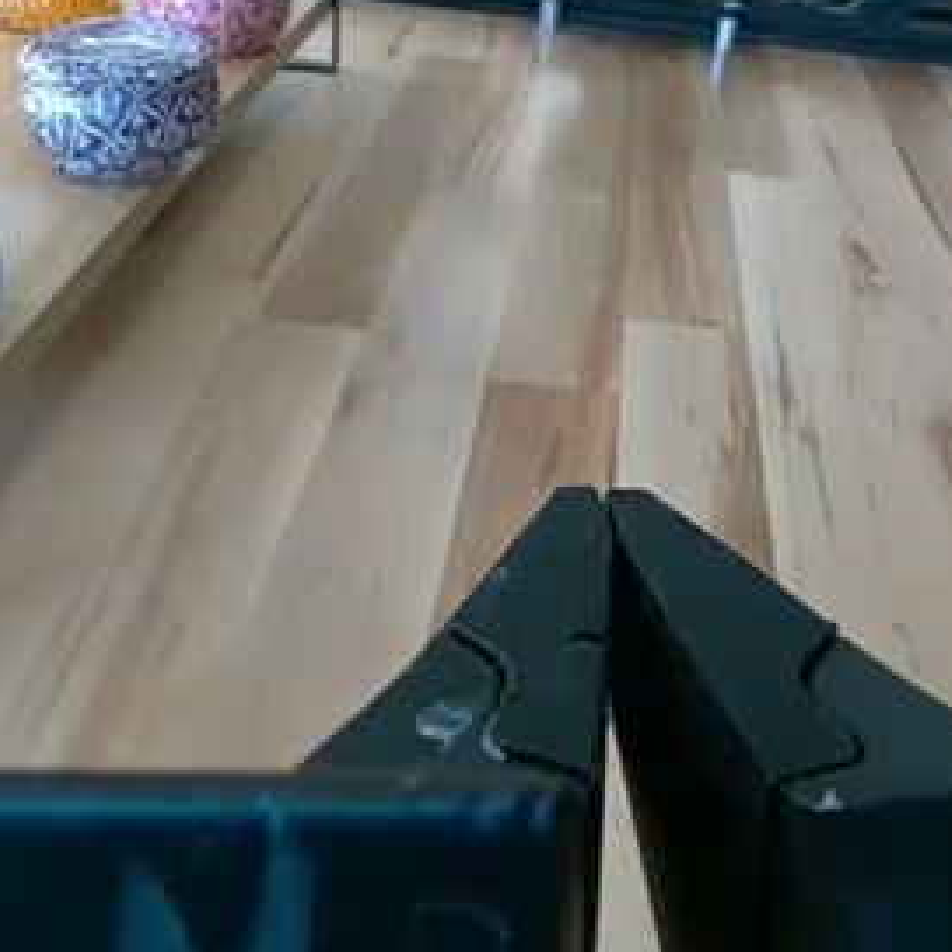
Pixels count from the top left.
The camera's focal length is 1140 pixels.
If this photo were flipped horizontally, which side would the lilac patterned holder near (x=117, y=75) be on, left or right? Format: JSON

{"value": "right"}

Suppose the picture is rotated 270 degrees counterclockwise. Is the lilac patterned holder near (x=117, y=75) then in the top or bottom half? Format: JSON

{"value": "top"}

